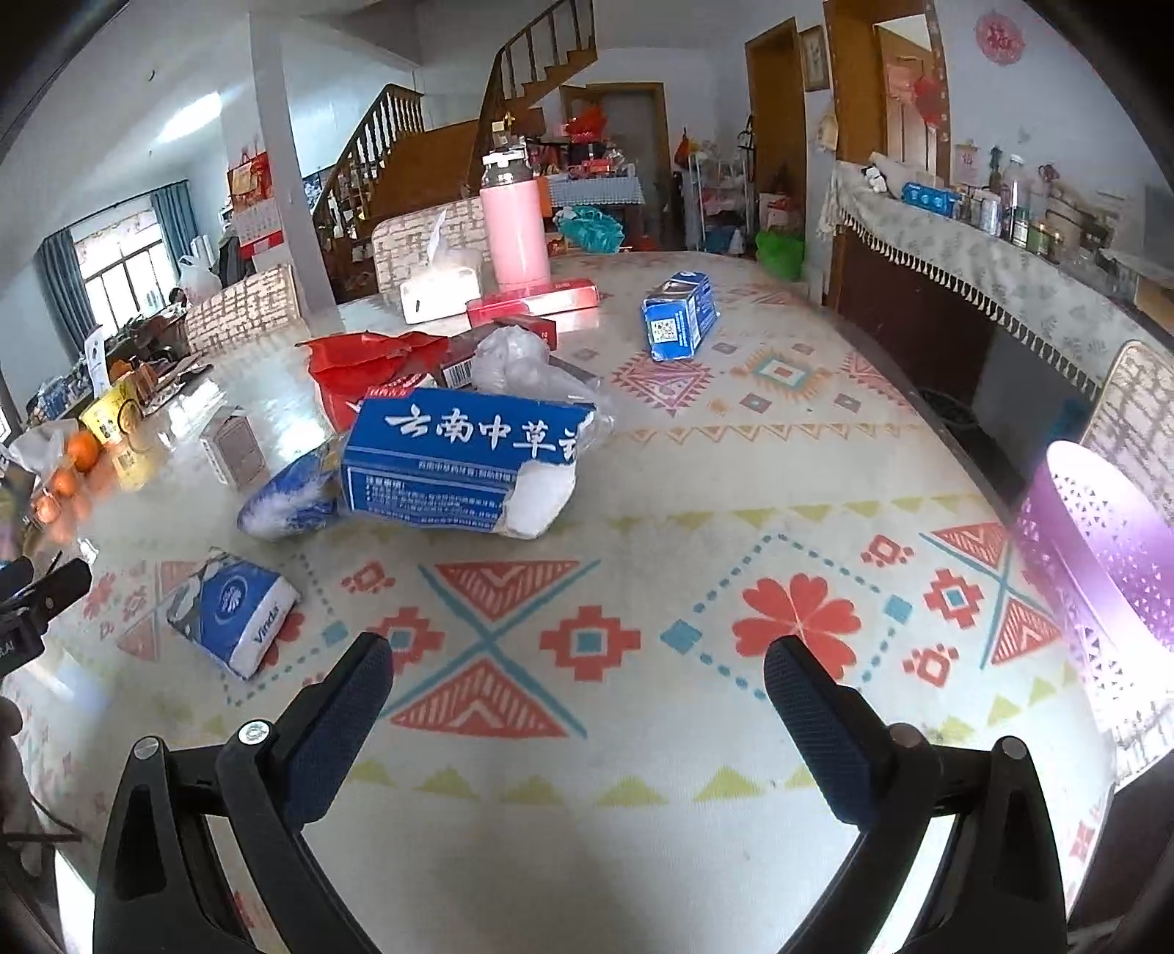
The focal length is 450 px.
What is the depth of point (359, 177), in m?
2.895
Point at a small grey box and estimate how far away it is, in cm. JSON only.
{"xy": [235, 444], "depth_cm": 26.7}
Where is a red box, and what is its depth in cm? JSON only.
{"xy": [553, 299], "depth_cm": 43.0}
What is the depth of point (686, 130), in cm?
341.8
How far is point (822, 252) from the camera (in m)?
2.237
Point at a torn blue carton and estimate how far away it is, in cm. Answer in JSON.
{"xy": [461, 461], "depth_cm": 17.8}
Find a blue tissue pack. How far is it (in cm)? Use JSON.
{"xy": [235, 609], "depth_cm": 15.9}
